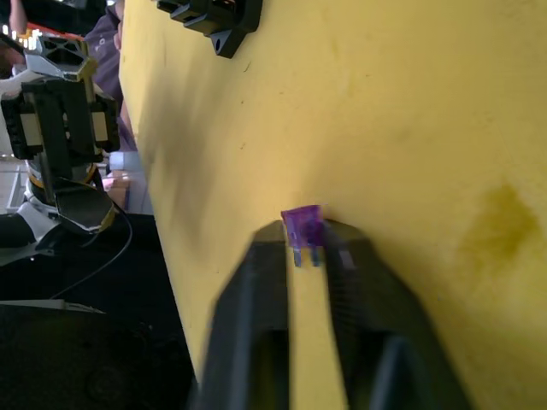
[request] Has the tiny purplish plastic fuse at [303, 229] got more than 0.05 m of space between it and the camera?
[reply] yep
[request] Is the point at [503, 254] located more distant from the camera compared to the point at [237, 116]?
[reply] nope
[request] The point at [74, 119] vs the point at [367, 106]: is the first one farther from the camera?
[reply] yep
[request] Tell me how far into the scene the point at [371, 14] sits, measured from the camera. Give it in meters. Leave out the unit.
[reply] 0.087
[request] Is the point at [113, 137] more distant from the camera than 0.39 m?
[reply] nope
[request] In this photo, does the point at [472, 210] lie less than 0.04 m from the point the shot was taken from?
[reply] nope
